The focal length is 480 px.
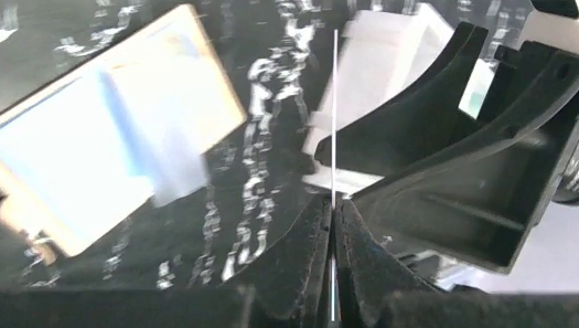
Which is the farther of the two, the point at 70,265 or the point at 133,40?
the point at 70,265

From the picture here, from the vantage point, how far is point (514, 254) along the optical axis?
19.9 cm

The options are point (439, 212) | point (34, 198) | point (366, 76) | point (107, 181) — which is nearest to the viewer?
point (439, 212)

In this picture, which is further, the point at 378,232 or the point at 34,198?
the point at 34,198

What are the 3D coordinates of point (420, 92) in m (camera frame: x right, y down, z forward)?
(0.074, -0.040, 0.260)

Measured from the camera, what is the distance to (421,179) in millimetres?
202

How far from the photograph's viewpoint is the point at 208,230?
415 millimetres

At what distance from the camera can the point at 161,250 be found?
38.8 centimetres

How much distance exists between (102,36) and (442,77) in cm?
21.0

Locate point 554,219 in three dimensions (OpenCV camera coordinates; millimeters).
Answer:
(454, 95, 776)

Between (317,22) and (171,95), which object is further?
(317,22)

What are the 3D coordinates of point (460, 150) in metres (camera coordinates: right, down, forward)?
(0.072, -0.006, 0.193)

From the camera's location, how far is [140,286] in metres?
0.387

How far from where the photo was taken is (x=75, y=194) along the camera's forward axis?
1.057 feet

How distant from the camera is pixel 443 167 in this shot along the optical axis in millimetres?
195

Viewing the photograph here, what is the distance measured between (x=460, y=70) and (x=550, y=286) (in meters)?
0.698

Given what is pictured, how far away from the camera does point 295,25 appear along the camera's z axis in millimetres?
405

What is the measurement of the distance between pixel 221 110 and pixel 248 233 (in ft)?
0.413

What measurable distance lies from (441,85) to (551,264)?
0.680 metres

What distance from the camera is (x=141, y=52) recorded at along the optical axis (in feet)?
1.062

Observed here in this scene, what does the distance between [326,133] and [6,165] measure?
9.97 inches

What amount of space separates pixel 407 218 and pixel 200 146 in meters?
0.210

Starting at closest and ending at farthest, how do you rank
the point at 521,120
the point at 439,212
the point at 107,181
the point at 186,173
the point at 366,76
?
the point at 521,120 → the point at 439,212 → the point at 107,181 → the point at 186,173 → the point at 366,76
